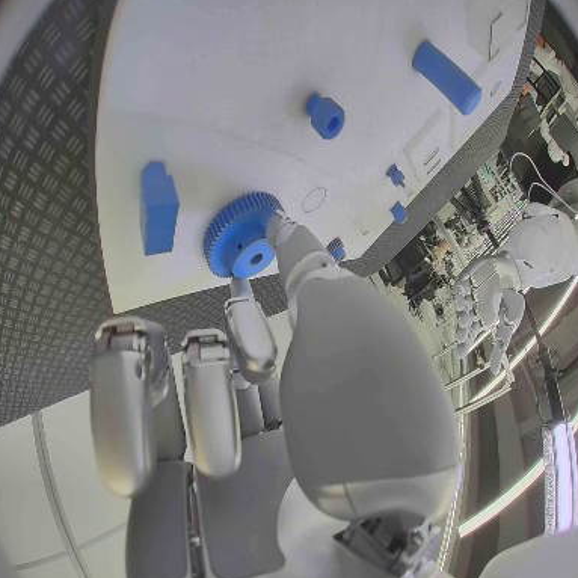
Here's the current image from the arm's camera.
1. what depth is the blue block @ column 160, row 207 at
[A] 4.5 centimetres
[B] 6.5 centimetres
[B]
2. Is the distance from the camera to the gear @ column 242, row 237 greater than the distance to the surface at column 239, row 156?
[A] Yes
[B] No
[A]
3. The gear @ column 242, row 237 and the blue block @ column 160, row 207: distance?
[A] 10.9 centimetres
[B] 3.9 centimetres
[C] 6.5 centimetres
[C]
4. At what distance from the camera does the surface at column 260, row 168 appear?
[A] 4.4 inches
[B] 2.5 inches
[A]
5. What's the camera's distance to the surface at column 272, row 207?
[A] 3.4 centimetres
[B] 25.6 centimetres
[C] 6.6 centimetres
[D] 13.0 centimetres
[D]
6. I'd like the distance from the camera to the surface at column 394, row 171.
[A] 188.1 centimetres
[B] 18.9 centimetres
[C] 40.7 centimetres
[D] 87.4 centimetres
[B]
